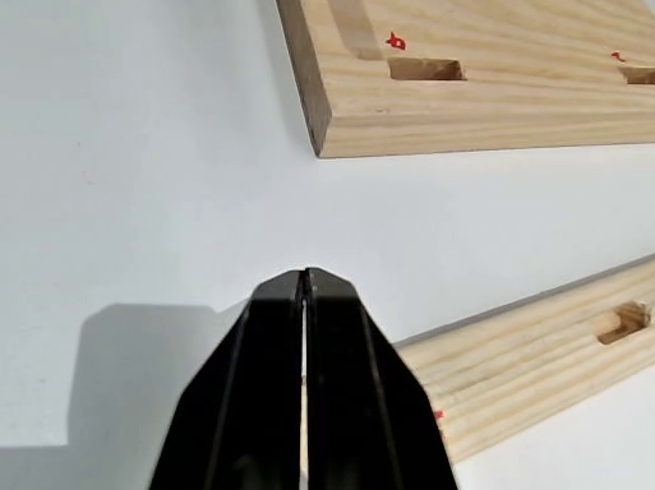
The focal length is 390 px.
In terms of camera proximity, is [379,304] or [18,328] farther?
[379,304]

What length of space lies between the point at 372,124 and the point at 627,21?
19.0cm

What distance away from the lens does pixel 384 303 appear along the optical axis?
5.82 inches

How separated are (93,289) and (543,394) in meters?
0.151

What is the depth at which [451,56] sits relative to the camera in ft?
0.587

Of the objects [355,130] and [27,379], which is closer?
[27,379]

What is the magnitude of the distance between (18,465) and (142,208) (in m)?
0.085

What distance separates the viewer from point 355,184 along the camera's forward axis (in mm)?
168

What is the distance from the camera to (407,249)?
16.1 centimetres

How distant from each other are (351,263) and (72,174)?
108 mm

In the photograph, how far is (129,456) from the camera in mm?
106

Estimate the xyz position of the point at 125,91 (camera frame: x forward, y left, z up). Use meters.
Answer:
(0.157, 0.083, 0.063)

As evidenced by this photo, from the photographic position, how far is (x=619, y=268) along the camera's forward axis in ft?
0.621

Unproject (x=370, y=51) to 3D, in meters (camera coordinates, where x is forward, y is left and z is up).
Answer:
(0.167, -0.018, 0.081)

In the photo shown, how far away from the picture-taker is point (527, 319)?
0.141 m

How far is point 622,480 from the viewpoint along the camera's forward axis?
0.144 meters

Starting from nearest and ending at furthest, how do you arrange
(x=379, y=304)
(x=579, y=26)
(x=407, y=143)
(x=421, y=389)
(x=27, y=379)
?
(x=421, y=389) → (x=27, y=379) → (x=379, y=304) → (x=407, y=143) → (x=579, y=26)

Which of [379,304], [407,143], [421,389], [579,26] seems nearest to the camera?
[421,389]

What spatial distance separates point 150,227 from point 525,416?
141 mm

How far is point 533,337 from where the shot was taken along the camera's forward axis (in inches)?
5.43

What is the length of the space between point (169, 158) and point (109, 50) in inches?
2.39

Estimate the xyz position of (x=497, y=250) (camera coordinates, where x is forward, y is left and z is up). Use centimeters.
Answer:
(17.3, -7.4, -0.3)

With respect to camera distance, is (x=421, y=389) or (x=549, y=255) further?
(x=549, y=255)
